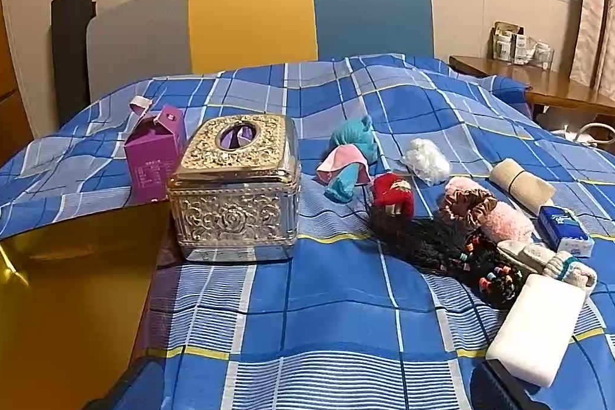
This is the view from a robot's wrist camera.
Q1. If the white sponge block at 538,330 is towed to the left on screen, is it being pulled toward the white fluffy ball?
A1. yes

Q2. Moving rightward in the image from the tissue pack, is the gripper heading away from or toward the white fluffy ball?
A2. away from

